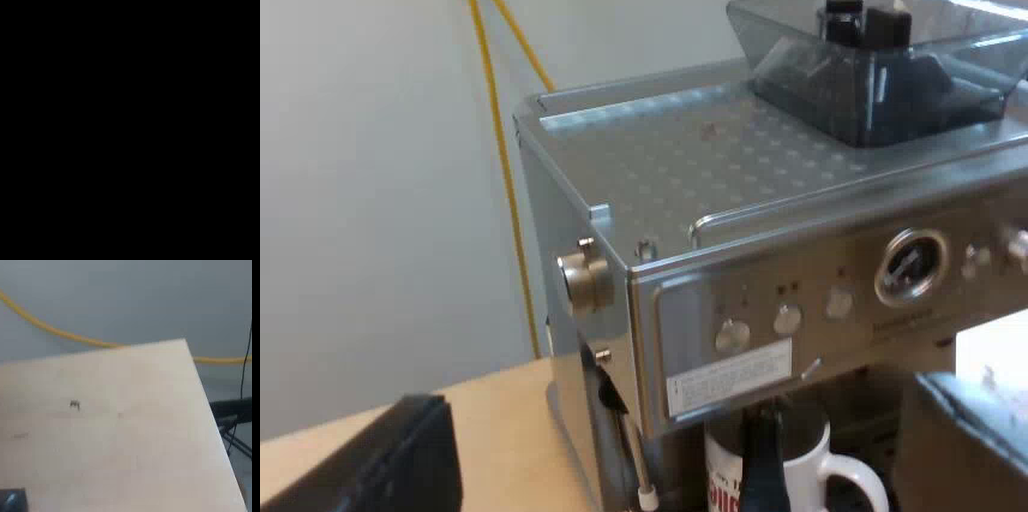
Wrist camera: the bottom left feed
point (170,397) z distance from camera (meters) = 0.7
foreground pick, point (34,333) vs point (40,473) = point (40,473)
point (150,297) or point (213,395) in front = point (150,297)
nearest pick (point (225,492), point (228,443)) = point (225,492)
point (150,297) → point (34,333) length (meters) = 0.3
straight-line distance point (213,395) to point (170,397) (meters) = 0.9
